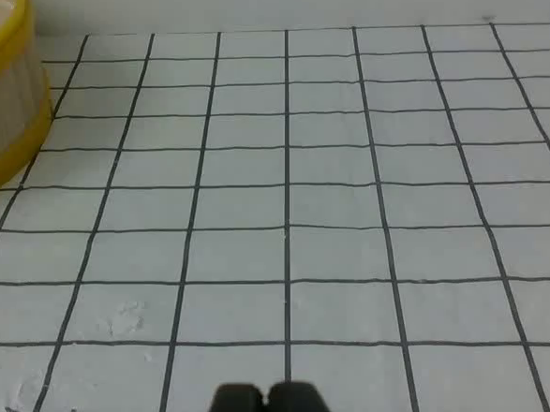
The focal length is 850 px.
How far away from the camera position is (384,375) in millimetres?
324

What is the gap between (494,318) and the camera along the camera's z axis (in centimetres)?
34.9

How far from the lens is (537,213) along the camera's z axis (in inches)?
16.16

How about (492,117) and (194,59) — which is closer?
(492,117)

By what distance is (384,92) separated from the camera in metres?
0.520

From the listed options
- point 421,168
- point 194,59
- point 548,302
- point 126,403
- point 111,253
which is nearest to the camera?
point 126,403

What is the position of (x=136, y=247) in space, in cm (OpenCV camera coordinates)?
(-6.5, 2.0, 39.6)

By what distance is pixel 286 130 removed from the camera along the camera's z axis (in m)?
0.484

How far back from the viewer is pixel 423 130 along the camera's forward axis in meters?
0.479

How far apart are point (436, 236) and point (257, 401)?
30.0 cm

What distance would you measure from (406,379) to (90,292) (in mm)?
142

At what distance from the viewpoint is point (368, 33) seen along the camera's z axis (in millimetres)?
593

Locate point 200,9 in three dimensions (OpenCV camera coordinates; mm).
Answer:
(-52, -137, 594)

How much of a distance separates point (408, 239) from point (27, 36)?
0.231m

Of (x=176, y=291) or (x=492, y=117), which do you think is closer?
(x=176, y=291)

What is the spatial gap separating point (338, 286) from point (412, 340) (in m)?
0.044

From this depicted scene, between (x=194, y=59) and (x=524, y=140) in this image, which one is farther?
(x=194, y=59)

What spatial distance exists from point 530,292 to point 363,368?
86 millimetres

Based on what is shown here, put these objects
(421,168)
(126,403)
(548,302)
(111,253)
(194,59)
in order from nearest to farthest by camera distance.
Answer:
(126,403) → (548,302) → (111,253) → (421,168) → (194,59)

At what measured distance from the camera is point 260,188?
43.6 centimetres

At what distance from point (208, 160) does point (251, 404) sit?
1.181 feet

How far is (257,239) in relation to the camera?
1.310ft

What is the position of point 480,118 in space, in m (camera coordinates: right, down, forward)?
(0.116, -0.049, 0.489)
